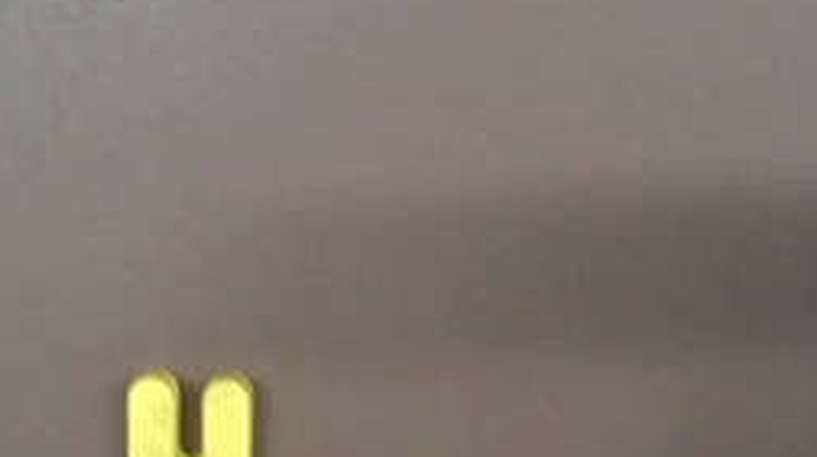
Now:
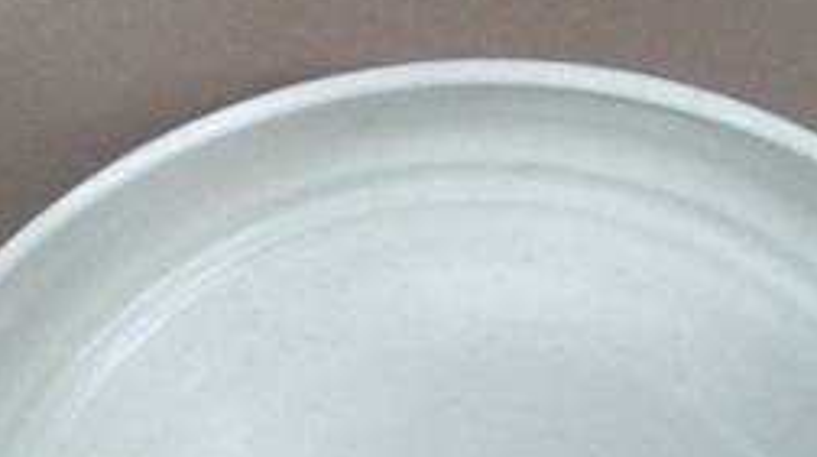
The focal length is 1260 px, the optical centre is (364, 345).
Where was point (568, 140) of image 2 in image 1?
out of view
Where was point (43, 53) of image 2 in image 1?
out of view
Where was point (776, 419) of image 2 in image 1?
out of view
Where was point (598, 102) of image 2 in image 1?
out of view
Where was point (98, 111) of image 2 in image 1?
out of view
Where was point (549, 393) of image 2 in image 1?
out of view
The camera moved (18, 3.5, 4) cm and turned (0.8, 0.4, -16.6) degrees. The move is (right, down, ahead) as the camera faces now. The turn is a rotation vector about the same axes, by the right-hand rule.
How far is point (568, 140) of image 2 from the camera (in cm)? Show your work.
In image 1: out of view, so can't triangulate
Estimated depth ≈ 17.1 cm
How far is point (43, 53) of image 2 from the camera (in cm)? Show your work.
In image 1: out of view, so can't triangulate
Estimated depth ≈ 19.1 cm
